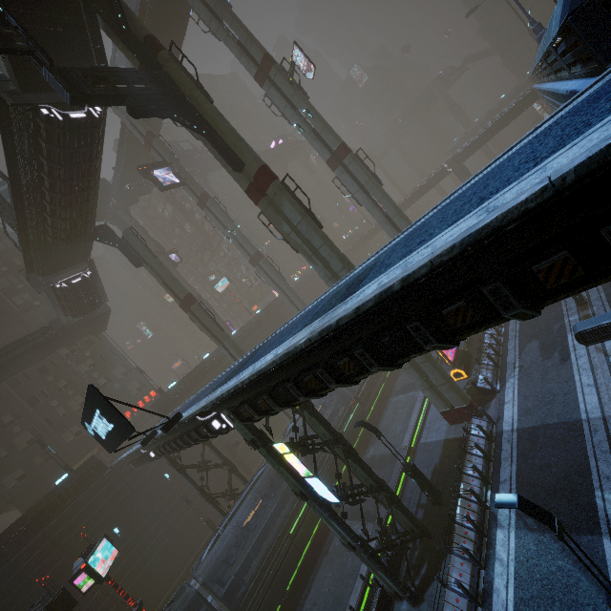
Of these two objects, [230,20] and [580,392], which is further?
[230,20]

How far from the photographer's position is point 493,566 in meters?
11.7

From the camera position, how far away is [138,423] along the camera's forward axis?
42688 mm

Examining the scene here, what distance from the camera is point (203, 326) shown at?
28797mm

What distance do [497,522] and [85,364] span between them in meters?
46.6

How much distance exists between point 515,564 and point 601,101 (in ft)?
48.4

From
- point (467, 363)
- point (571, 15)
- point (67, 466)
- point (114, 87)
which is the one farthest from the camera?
point (67, 466)

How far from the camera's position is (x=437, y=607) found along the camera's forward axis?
11000mm

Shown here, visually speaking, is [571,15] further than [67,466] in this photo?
No

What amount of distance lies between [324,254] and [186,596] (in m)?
30.1

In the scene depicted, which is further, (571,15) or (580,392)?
(580,392)

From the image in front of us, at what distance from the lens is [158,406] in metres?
35.1

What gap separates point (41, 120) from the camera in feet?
53.6

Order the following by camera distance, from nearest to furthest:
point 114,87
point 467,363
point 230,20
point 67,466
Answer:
1. point 114,87
2. point 467,363
3. point 230,20
4. point 67,466

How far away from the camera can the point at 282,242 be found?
73625 mm

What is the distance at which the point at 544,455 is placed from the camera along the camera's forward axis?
13.6 metres

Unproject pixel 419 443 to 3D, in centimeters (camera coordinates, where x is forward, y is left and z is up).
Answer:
(2158, -806, -974)

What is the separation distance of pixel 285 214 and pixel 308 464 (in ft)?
63.3

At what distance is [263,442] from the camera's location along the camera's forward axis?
11852 millimetres

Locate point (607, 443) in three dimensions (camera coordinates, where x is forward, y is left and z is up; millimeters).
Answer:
(12266, -12131, -5539)

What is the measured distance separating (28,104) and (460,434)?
96.2 feet

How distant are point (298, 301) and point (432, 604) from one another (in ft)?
90.1

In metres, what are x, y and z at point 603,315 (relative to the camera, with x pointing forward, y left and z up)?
(10.82, -10.57, -0.36)
